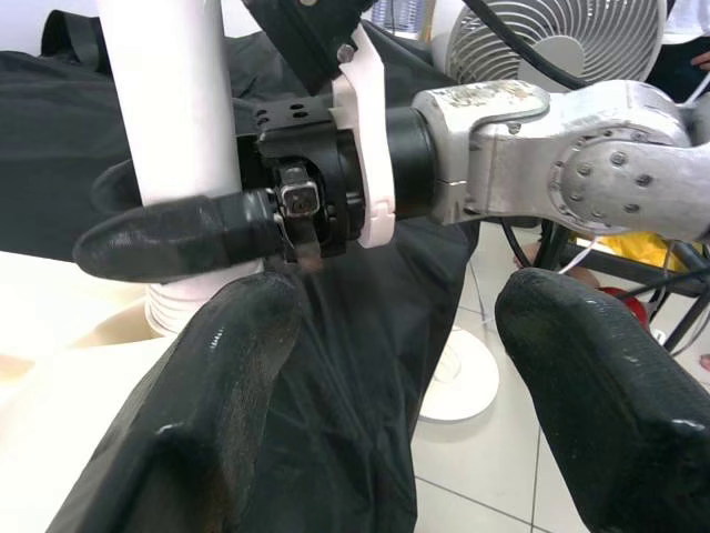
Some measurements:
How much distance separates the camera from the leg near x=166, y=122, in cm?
Around 13.8 centimeters.
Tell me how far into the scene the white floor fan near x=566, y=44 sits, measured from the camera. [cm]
About 42.4 centimeters from the camera.
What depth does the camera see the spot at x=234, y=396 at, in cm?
Estimated at 6.4 centimeters.
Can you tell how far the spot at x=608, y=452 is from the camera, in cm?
Depth: 6.3 centimeters.
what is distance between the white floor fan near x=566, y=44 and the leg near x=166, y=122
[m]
Approximately 0.416 meters.
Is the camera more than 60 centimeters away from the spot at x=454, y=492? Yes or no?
Yes.
